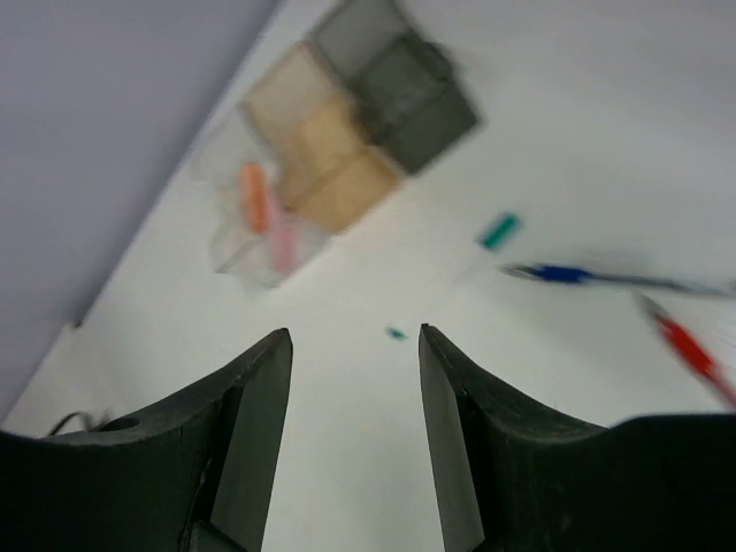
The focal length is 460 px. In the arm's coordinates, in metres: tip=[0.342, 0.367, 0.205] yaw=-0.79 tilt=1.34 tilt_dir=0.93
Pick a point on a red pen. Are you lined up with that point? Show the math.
Red pen: at (683, 344)
Where the gripper would land if lowered straight down: (509, 406)
Error right in the picture ≈ 0.098 m
Error up in the picture ≈ 0.021 m
Picture right, in the arm's axes = (cos(yaw), sin(yaw)) = (cos(-0.79), sin(-0.79)) = (0.704, -0.710)
Picture up, in the arm's axes = (-sin(yaw), cos(yaw)) = (0.710, 0.704)
Move = error right * picture right + error up * picture up = 0.098 * (0.704, -0.710) + 0.021 * (0.710, 0.704) = (0.084, -0.055) m
Goal = tip + move = (0.342, 0.367) + (0.084, -0.055) = (0.426, 0.312) m
Distance to move = sqrt(0.084^2 + (-0.055)^2) = 0.100 m
Lined up (within 0.02 m)? 0.100 >= 0.02, so no
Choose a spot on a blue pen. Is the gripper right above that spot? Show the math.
Blue pen: at (543, 273)
Where the gripper would land if lowered straight down: (509, 406)
Error right in the picture ≈ 0.035 m
Error up in the picture ≈ 0.078 m
Picture right, in the arm's axes = (cos(yaw), sin(yaw)) = (cos(-0.79), sin(-0.79)) = (0.704, -0.710)
Picture up, in the arm's axes = (-sin(yaw), cos(yaw)) = (0.710, 0.704)
Move = error right * picture right + error up * picture up = 0.035 * (0.704, -0.710) + 0.078 * (0.710, 0.704) = (0.080, 0.030) m
Goal = tip + move = (0.342, 0.367) + (0.080, 0.030) = (0.422, 0.397) m
Distance to move = sqrt(0.080^2 + 0.030^2) = 0.085 m
Lined up (within 0.02 m)? 0.085 >= 0.02, so no
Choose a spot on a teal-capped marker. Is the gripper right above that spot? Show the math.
Teal-capped marker: at (507, 223)
Where the gripper would land if lowered straight down: (509, 406)
Error right in the picture ≈ 0.018 m
Error up in the picture ≈ 0.122 m
Picture right, in the arm's axes = (cos(yaw), sin(yaw)) = (cos(-0.79), sin(-0.79)) = (0.704, -0.710)
Picture up, in the arm's axes = (-sin(yaw), cos(yaw)) = (0.710, 0.704)
Move = error right * picture right + error up * picture up = 0.018 * (0.704, -0.710) + 0.122 * (0.710, 0.704) = (0.099, 0.073) m
Goal = tip + move = (0.342, 0.367) + (0.099, 0.073) = (0.441, 0.440) m
Distance to move = sqrt(0.099^2 + 0.073^2) = 0.123 m
Lined up (within 0.02 m)? 0.123 >= 0.02, so no
